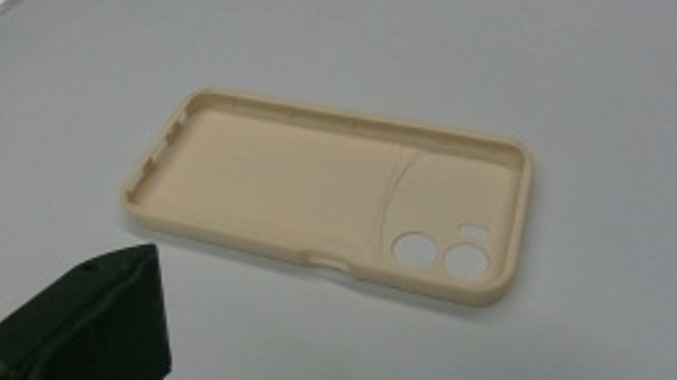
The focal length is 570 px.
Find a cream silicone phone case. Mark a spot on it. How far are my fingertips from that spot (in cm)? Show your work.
Where the fingertips would meet: pixel (421, 263), depth ≈ 11.2 cm
Cream silicone phone case: pixel (384, 199), depth ≈ 24.3 cm
Forward = object depth − fingertip depth = 24.3 − 11.2 = 13.1 cm
Right of the fingertips ≈ -0.6 cm
Down from the fingertips ≈ -2.0 cm
Total distance = √(forward² + right² + down²) = √(13.1² + (-0.6)² + (-2.0)²) = 13.3 cm
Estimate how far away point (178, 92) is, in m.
0.29
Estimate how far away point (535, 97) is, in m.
0.28
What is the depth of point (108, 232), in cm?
24.0
